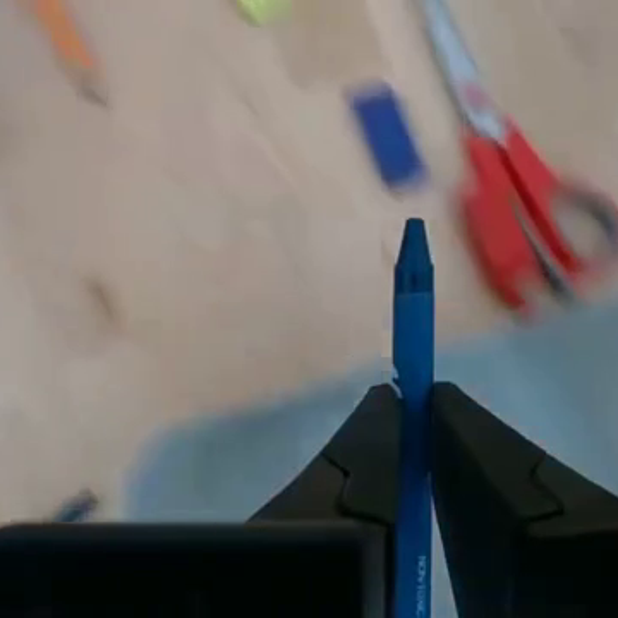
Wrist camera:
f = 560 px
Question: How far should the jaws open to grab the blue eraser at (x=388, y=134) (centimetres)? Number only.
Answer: 2.4

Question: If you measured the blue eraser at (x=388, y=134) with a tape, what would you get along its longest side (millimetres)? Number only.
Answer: 54

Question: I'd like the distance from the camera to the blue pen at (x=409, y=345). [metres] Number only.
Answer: 0.101

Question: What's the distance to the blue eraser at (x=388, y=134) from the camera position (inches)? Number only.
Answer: 10.4

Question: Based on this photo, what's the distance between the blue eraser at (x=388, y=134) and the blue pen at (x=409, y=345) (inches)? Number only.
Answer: 7.4

